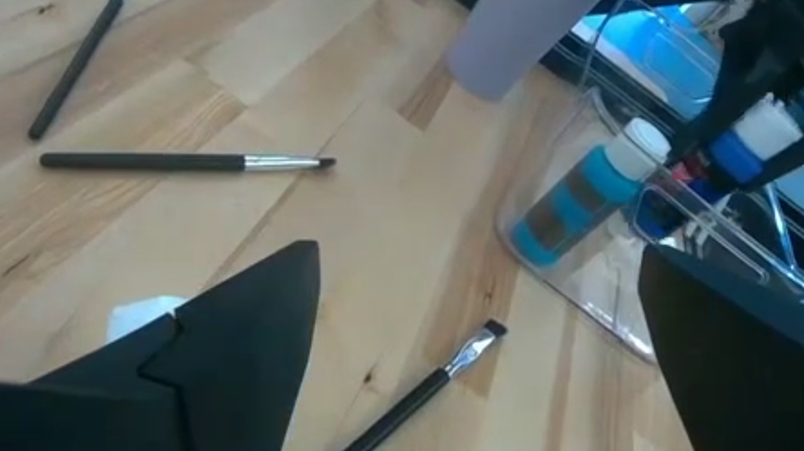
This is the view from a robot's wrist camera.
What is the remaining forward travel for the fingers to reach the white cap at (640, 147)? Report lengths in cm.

Looks like 19 centimeters.

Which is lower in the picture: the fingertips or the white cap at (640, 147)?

The fingertips are lower in the picture.

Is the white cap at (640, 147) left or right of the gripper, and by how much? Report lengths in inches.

From here, 4 inches right.

